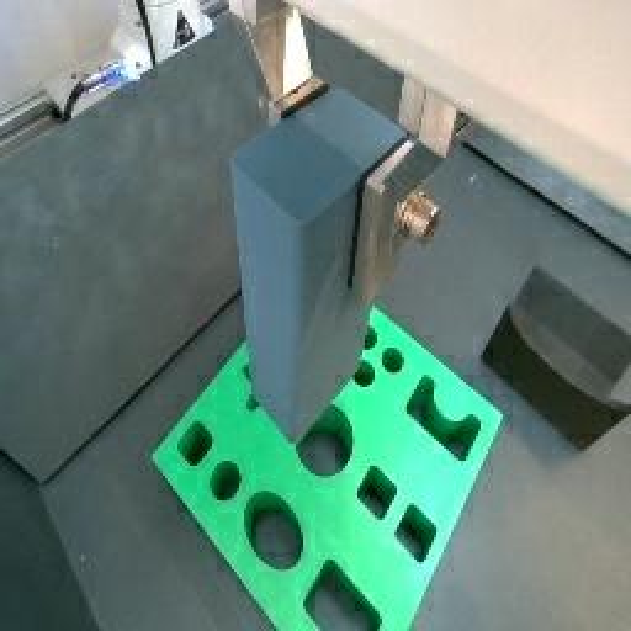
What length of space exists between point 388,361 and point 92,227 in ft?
1.388

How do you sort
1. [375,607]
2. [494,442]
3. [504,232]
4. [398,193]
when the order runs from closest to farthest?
[398,193]
[375,607]
[494,442]
[504,232]

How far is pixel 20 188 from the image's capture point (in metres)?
0.571

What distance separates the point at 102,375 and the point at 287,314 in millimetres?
379

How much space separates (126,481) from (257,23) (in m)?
0.370

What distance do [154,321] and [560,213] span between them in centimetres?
55.5

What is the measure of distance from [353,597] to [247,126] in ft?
1.734

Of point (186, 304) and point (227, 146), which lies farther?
point (227, 146)

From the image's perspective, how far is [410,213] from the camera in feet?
0.384

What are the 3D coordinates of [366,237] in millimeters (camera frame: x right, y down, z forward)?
(18, -19, 122)

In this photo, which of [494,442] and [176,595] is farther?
[494,442]

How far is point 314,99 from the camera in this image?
0.133m

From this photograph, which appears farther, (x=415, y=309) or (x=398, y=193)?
(x=415, y=309)

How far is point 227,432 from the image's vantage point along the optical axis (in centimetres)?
35.6

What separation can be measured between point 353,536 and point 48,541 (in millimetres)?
275

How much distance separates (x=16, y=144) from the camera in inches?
26.40

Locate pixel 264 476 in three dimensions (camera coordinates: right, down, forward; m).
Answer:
(-0.038, 0.104, 0.338)

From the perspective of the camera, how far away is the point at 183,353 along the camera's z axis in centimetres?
45.0

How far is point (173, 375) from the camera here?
0.437 m

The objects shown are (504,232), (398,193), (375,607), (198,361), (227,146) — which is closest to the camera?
(398,193)

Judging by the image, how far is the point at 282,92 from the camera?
13.0cm

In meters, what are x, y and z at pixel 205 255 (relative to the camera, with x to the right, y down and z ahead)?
(-0.134, -0.062, 0.507)

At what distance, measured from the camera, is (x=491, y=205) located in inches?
21.45
